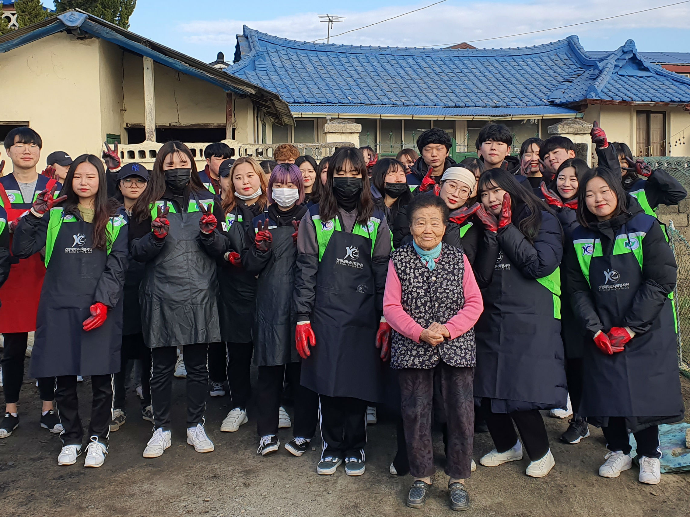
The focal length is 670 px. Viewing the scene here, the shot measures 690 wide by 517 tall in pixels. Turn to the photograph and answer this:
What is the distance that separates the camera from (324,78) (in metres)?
15.8

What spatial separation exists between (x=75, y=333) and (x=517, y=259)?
261 cm

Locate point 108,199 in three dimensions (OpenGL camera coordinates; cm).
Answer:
(-153, 38, -426)

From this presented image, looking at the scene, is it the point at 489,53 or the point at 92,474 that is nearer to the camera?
the point at 92,474

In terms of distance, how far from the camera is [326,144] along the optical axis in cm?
918

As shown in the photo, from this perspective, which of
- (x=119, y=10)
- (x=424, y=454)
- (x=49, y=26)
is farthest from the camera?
(x=119, y=10)

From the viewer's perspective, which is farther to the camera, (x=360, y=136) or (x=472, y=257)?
(x=360, y=136)

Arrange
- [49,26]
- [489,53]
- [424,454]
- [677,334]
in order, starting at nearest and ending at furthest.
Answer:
[424,454] < [677,334] < [49,26] < [489,53]

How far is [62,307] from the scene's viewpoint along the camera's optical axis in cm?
393

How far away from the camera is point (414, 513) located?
3.45m

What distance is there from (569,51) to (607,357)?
16.1 meters

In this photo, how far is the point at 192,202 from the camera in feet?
14.0

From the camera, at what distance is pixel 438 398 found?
3695mm

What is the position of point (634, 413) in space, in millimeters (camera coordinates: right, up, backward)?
(1553, -832, -3708)

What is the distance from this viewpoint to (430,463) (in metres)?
3.60

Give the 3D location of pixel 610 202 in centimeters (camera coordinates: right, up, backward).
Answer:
(147, 31, -381)

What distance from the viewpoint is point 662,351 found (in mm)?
3766

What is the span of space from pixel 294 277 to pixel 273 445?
1.08 m

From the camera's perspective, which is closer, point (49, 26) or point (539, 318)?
point (539, 318)

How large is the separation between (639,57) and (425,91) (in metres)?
5.15

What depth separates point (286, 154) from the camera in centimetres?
577

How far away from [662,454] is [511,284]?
143 cm

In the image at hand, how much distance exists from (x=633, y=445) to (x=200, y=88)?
10044mm
